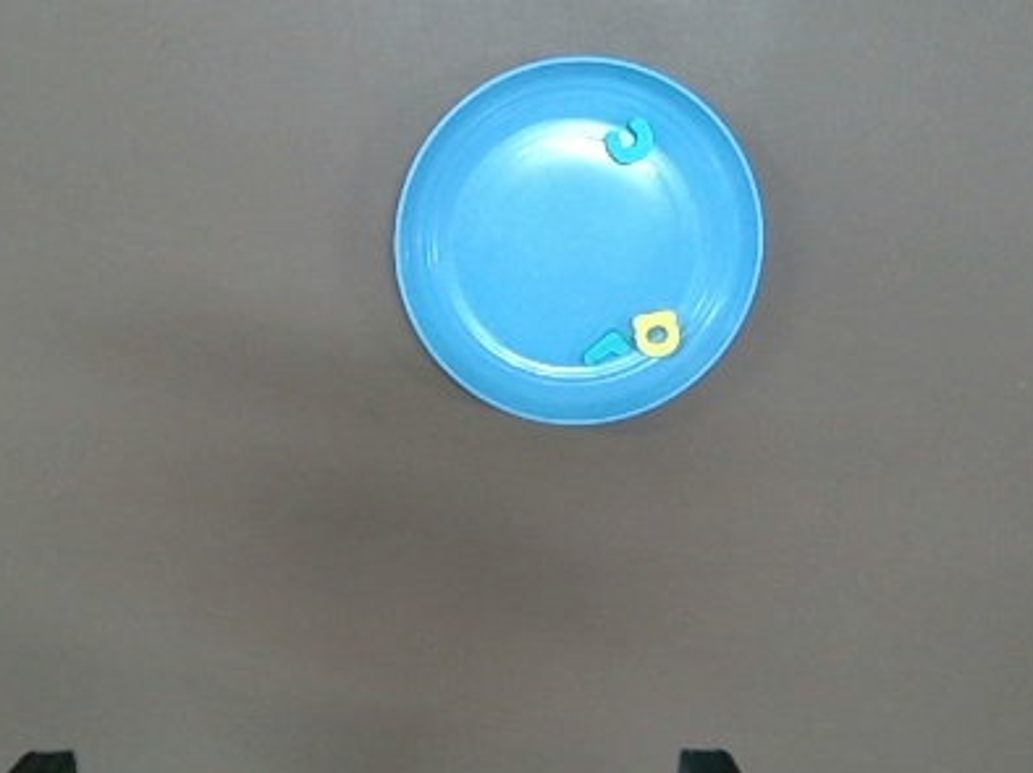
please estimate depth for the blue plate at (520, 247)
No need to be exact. 57 cm
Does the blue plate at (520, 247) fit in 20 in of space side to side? Yes
